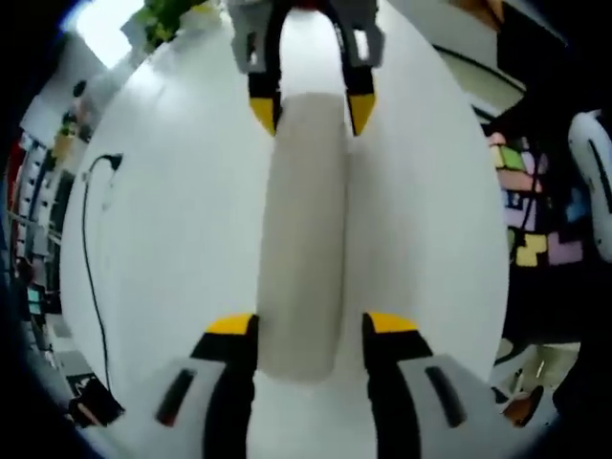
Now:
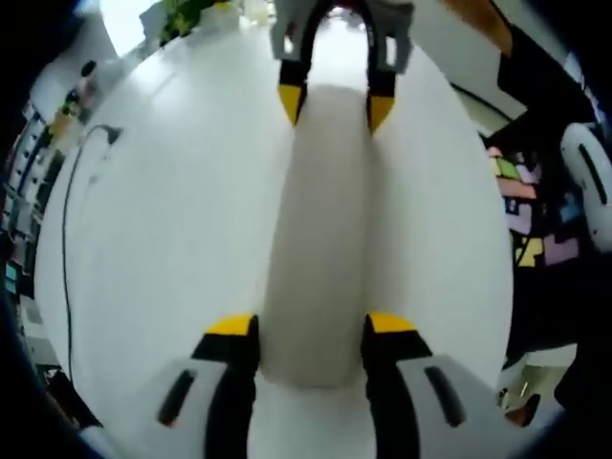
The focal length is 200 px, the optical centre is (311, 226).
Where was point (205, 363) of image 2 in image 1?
on the gripper
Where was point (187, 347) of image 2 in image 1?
hidden
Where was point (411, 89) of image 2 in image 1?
[398, 75]
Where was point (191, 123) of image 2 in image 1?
[186, 139]
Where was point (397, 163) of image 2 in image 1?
[382, 164]
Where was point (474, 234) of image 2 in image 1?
[464, 234]
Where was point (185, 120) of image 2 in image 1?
[180, 136]
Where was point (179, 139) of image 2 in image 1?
[177, 156]
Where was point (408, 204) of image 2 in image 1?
[392, 208]
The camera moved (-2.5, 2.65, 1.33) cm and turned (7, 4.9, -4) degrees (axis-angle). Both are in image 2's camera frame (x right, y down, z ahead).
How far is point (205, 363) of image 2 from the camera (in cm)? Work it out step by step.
Same point in image 1: it moves with the camera, so can't triangulate
Estimated depth ≈ 5.5 cm
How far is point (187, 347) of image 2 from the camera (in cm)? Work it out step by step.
Same point in image 1: hidden, so can't triangulate
Estimated depth ≈ 11.0 cm
